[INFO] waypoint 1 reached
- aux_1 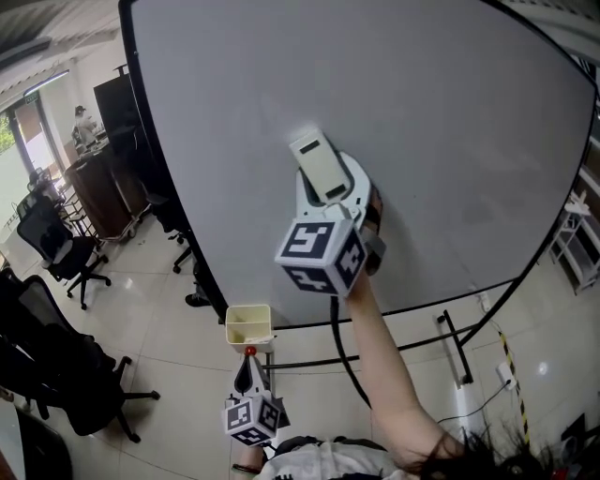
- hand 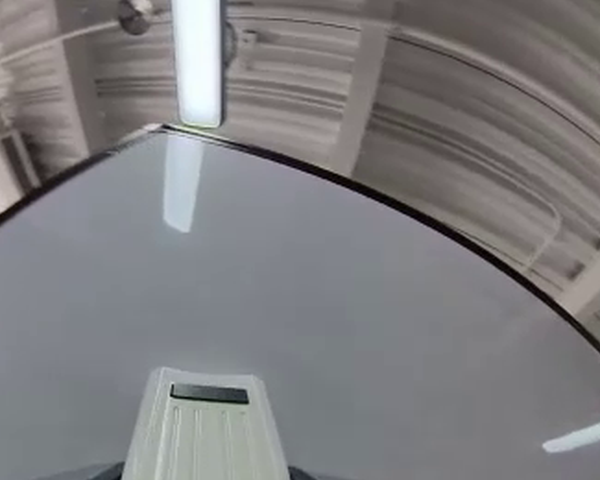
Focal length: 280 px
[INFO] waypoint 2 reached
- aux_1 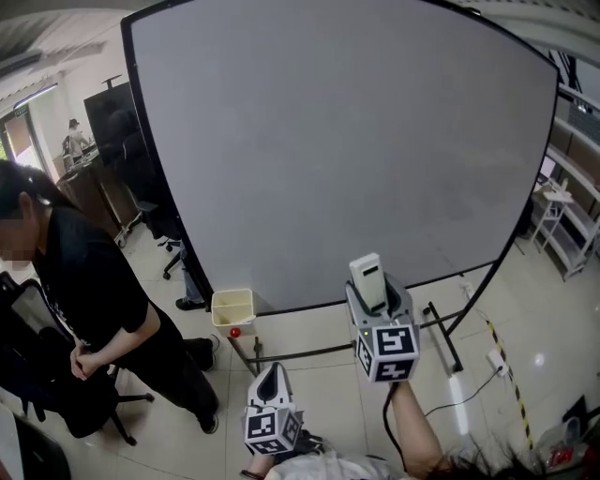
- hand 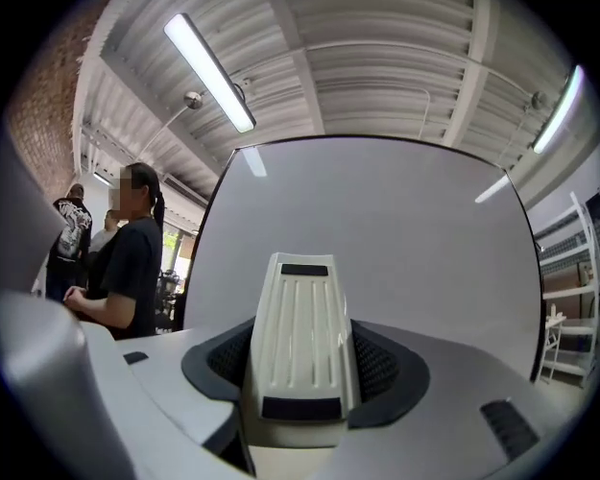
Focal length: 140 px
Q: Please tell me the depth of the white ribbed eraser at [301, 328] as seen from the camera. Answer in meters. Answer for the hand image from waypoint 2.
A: About 0.08 m
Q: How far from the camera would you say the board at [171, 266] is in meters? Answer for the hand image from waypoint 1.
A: About 0.14 m
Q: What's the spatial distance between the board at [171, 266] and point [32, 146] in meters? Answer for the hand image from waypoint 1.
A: About 3.09 m
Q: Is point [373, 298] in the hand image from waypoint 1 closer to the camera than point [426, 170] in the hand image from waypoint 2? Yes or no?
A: Yes
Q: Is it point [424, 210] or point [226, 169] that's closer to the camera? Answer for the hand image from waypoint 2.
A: Point [424, 210]
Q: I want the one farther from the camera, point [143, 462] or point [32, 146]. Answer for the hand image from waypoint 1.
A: Point [32, 146]
